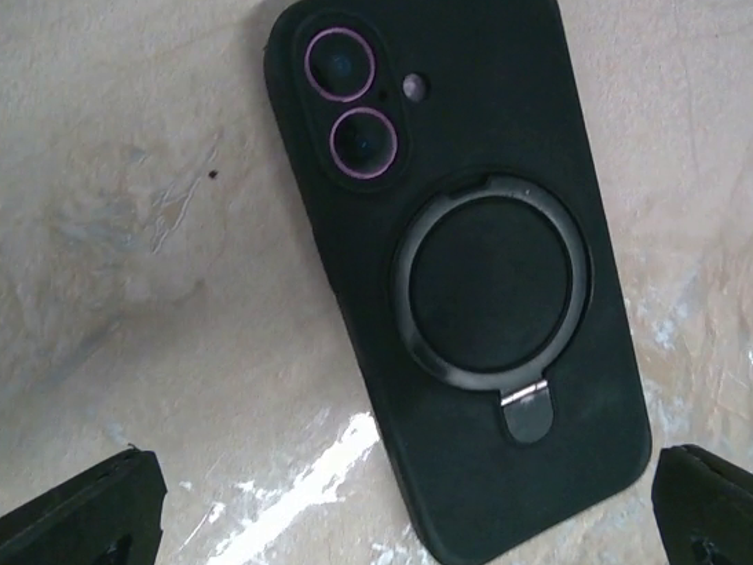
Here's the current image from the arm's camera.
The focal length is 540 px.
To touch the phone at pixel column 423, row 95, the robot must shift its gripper 0.4 cm to the right, 5.8 cm up and 6.1 cm forward.
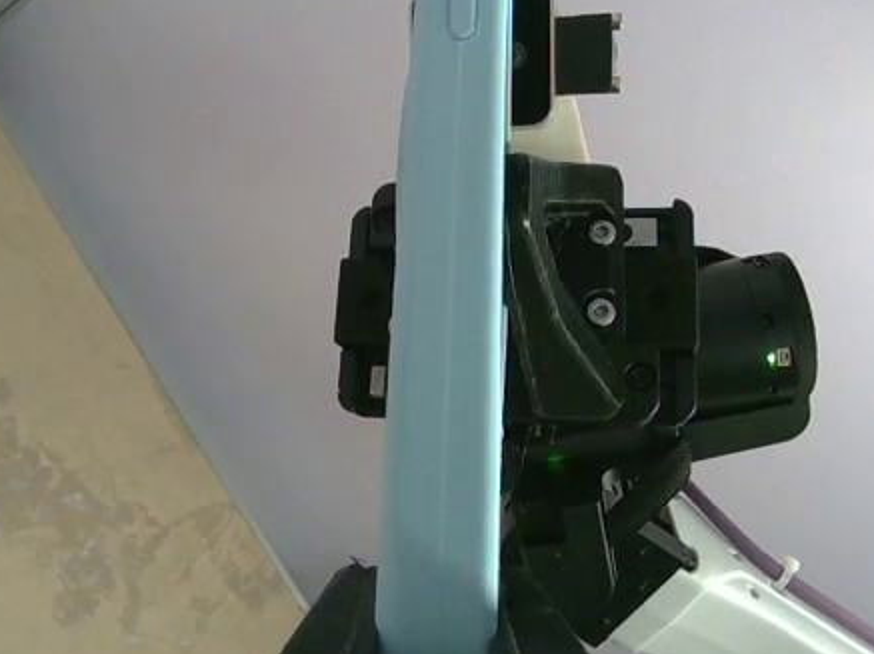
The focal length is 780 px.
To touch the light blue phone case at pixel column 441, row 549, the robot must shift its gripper 0.1 cm to the right, 2.0 cm up and 1.2 cm back.
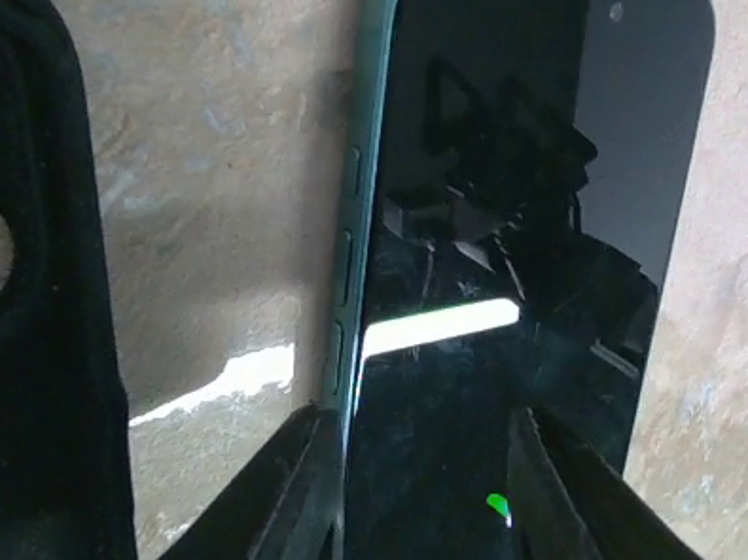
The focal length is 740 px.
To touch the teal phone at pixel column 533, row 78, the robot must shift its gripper 1.6 cm to the right, 3.7 cm up and 3.9 cm forward.
